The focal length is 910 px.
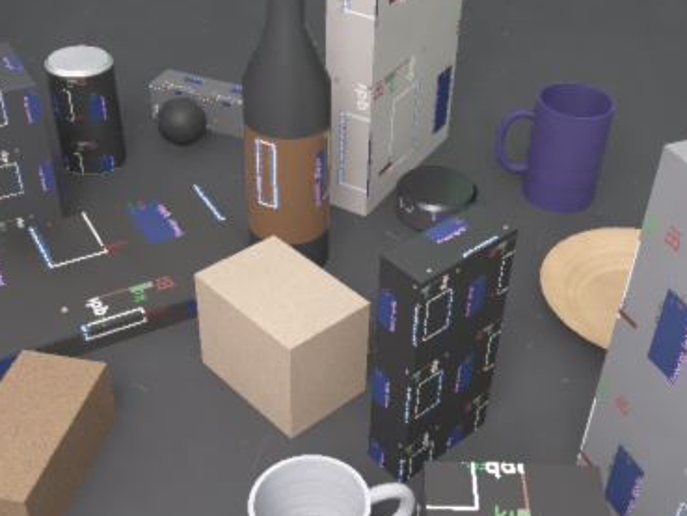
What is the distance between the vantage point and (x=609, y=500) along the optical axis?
25.34 inches

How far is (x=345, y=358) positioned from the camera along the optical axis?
71.0cm

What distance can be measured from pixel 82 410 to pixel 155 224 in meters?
0.274

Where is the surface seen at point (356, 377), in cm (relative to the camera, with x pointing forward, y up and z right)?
(73.5, -9.6, 1.1)

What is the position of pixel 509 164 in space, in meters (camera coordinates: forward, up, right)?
(0.983, 0.101, 0.180)

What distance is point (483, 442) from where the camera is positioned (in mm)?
712

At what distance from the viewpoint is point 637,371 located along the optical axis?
22.80 inches

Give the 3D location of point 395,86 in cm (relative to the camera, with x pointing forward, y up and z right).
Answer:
(91.1, 17.0, 5.2)

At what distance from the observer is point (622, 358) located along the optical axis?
592mm

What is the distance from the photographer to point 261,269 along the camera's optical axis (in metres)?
0.726

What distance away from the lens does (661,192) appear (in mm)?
520

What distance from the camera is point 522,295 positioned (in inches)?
33.78

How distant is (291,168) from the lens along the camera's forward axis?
0.796 metres
